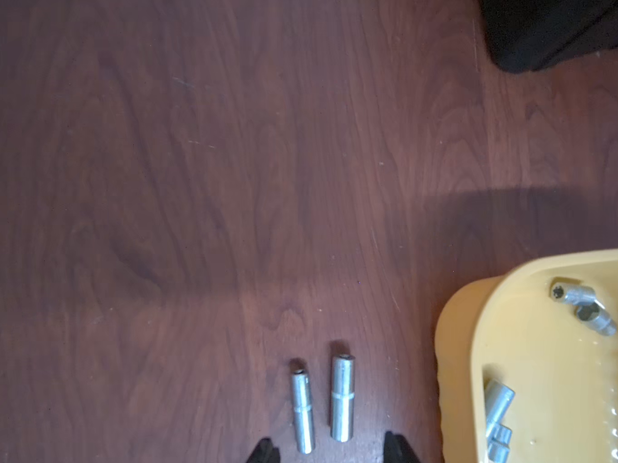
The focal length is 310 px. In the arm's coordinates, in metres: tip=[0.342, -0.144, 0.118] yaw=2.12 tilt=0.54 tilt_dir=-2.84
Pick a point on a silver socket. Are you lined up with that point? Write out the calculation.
Silver socket: at (342, 362)
Spot straight below the gripper: (313, 358)
Error right in the image ≈ 0.017 m
Error up in the image ≈ 0.000 m
Image right, in the arm's axes = (cos(yaw), sin(yaw)) = (cos(2.12), sin(2.12)) = (-0.522, 0.853)
Image up, in the arm's axes = (-sin(yaw), cos(yaw)) = (-0.853, -0.522)
Move = error right × image right + error up × image up = 0.017 × (-0.522, 0.853) + 0.000 × (-0.853, -0.522) = (-0.009, 0.015) m
New position = tip + move = (0.342, -0.144) + (-0.009, 0.015) = (0.333, -0.129) m
Length of the move = √((-0.009)² + 0.015²) = 0.017 m
Lined up (within 0.02 m)? 0.017 < 0.02, so yes
